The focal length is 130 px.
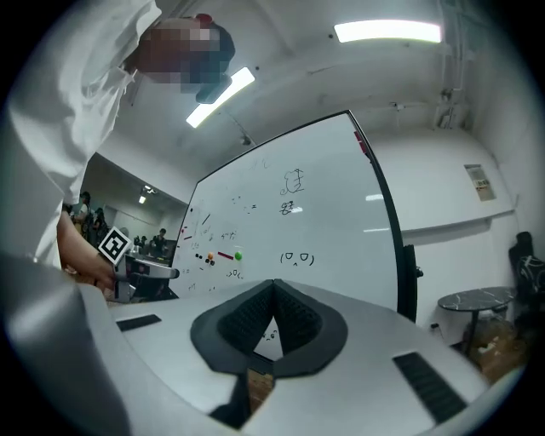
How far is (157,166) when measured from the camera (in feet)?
6.772

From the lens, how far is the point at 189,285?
0.549 meters

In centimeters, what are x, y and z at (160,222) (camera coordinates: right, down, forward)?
(-495.9, 27.3, 454.8)

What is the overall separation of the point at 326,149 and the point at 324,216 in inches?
10.29

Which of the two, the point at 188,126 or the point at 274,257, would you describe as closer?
the point at 274,257

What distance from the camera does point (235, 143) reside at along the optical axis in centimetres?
238.8

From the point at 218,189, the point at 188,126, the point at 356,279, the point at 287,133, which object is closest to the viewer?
the point at 356,279

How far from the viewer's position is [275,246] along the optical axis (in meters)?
0.383

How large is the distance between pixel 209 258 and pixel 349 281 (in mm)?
548

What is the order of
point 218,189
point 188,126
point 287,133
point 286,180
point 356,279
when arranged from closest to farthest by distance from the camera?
point 356,279, point 286,180, point 287,133, point 218,189, point 188,126

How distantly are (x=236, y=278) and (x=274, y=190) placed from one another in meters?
0.349

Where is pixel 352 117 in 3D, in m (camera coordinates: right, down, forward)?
(0.323, -0.411, 0.405)

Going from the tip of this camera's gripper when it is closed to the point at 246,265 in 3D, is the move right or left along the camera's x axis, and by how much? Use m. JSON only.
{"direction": "left", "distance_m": 0.086}

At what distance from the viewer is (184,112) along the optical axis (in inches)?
69.20

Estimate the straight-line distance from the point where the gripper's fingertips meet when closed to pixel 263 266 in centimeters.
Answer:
29.0

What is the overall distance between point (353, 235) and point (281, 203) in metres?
0.246

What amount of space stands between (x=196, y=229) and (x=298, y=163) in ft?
2.223

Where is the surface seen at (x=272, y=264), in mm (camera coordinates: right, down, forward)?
(-3, 141, 364)

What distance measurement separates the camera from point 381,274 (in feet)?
0.697

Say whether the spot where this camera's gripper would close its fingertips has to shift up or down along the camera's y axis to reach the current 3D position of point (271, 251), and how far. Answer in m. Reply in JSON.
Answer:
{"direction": "down", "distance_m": 0.054}

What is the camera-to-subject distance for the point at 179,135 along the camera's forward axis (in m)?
2.221

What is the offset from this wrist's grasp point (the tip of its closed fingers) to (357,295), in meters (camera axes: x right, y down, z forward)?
(0.186, 0.118, 0.116)

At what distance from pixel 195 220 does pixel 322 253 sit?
0.782 meters

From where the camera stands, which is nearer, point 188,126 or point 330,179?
point 330,179

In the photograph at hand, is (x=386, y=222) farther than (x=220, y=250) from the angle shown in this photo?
No

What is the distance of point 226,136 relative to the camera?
225.4 cm

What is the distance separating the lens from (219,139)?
7.576 feet
